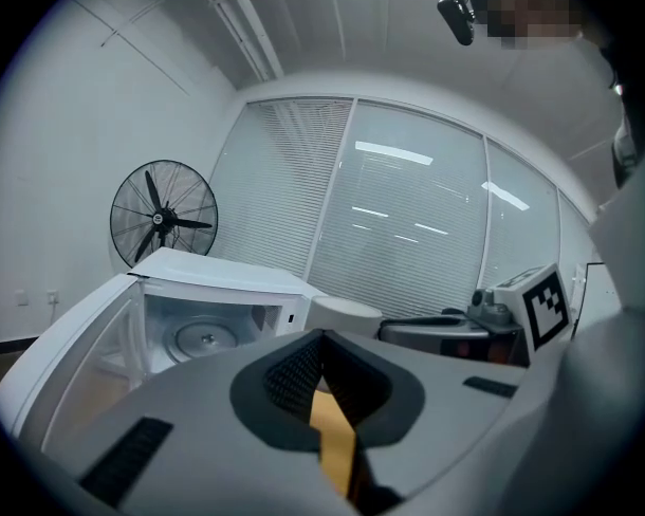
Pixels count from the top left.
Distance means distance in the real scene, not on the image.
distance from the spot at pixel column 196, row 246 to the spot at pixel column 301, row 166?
around 945 millimetres
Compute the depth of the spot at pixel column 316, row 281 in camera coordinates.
around 959 millimetres
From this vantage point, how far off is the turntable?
around 346 millimetres
